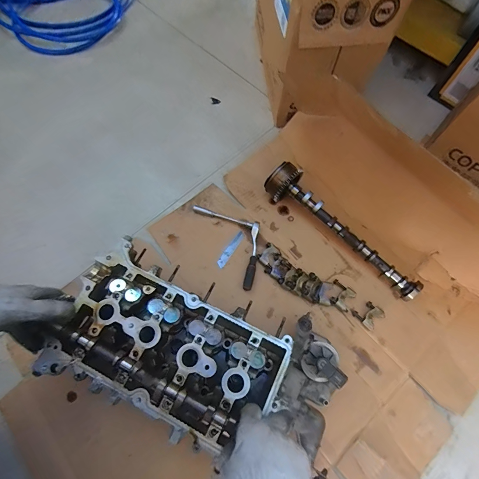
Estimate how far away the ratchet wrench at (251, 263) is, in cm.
62.2
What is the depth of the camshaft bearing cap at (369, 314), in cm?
56.6
